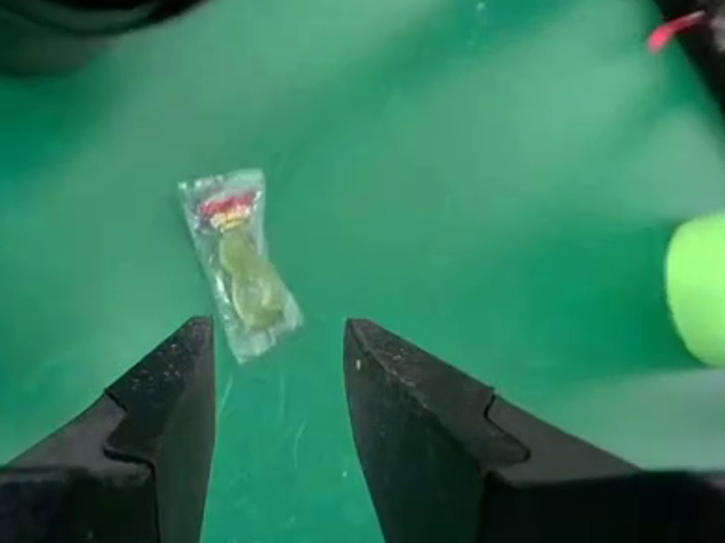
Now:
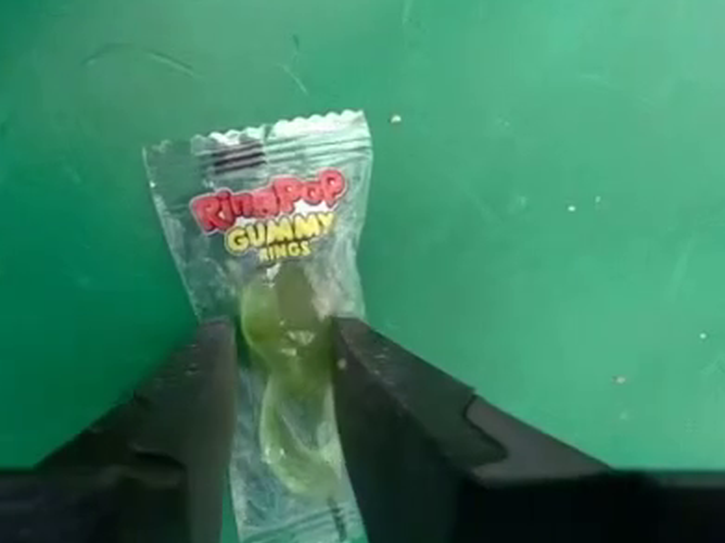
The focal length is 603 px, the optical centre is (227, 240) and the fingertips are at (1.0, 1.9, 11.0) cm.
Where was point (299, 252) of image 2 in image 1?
[239, 225]
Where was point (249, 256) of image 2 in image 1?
[220, 228]
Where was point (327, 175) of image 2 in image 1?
[248, 191]
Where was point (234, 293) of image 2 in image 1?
[218, 248]
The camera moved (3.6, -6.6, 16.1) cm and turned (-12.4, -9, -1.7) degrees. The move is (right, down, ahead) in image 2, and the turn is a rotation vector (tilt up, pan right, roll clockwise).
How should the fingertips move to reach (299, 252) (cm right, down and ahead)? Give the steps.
Same point in image 1: (239, 225)
Lens distortion: small
With the camera's turn undone = (239, 225) rotated by (12.4, 9, 1.7) degrees = (339, 92)
Disparity in y = 92 - 252 = -160 px
Pixels from centre = 92 - 240 = -148 px
Depth = (focal length * move down - pixels from centre * move ahead) / disparity = (603 * (-6.6) - (-148) * 16.1) / (-160) = (-3979.8 - (-2382.8)) / (-160) = -1597 / (-160) = 10.0 cm
Right of the camera = (x - centre x) * depth / focal length = (299 - 227) * 10.0 / 603 = 1.2 cm
Down from the camera = (y - centre y) * depth / focal length = (252 - 240) * 10.0 / 603 = 0.2 cm
Offset = (right, down, depth) - fingertips = (1.2, 0.2, 10.0) - (1.0, 1.9, 11.0) = (0.2, -1.7, -1.0) cm
Is that point where the fingertips would close? no
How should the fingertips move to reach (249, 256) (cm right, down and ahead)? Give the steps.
Same point in image 1: (220, 228)
Lens distortion: small
With the camera's turn undone = (220, 228) rotated by (12.4, 9, 1.7) degrees = (319, 95)
Disparity in y = 95 - 256 = -161 px
Pixels from centre = 95 - 240 = -145 px
Depth = (focal length * move down - pixels from centre * move ahead) / disparity = (603 * (-6.6) - (-145) * 16.1) / (-161) = (-3979.8 - (-2334.5)) / (-161) = -1645.3 / (-161) = 10.2 cm
Right of the camera = (x - centre x) * depth / focal length = (249 - 227) * 10.2 / 603 = 0.4 cm
Down from the camera = (y - centre y) * depth / focal length = (256 - 240) * 10.2 / 603 = 0.3 cm
Offset = (right, down, depth) - fingertips = (0.4, 0.3, 10.2) - (1.0, 1.9, 11.0) = (-0.6, -1.6, -0.8) cm
Is that point where the fingertips would close? maybe
